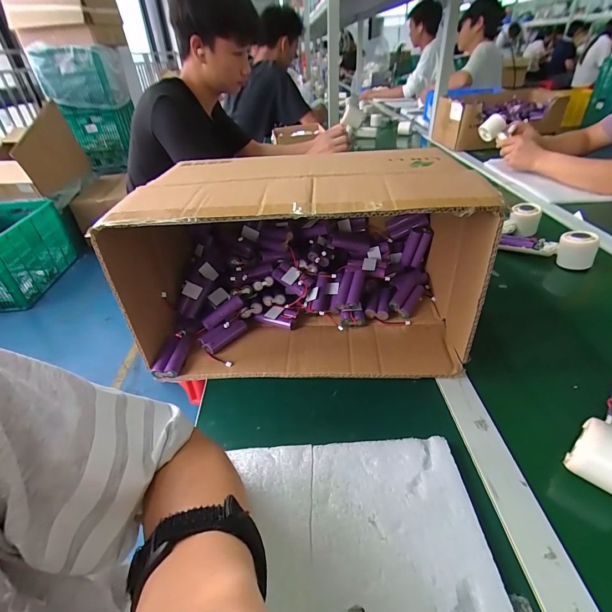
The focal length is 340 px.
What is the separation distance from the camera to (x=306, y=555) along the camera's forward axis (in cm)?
28.6

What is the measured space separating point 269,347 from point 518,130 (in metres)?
1.10

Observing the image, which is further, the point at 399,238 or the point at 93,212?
the point at 93,212

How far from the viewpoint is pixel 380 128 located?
1.86 m

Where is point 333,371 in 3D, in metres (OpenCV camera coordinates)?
(0.037, 0.086, 0.451)

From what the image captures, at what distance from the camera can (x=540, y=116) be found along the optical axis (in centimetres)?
132.9

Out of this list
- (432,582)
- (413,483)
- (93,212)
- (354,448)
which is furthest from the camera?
(93,212)

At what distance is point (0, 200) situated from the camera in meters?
2.09

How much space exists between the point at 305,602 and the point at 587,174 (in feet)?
3.78

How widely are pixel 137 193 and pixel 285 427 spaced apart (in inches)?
12.81

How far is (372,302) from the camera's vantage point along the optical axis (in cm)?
55.7

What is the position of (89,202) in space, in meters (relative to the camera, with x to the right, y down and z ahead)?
(-1.420, -0.678, 2.260)

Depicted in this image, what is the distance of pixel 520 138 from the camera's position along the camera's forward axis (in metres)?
1.02

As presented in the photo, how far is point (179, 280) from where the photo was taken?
540 mm

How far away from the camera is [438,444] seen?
358 mm

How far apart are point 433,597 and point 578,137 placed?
1.42m

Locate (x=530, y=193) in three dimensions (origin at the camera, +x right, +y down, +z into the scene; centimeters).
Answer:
(63.7, -32.0, 97.8)

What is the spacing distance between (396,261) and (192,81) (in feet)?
2.75

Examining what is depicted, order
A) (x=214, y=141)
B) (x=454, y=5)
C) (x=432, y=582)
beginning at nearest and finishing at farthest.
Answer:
(x=432, y=582) < (x=214, y=141) < (x=454, y=5)

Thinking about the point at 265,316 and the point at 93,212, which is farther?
the point at 93,212

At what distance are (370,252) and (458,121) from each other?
1044 millimetres

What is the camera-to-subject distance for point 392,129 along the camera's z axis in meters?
1.80

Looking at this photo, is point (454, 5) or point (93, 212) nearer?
point (454, 5)
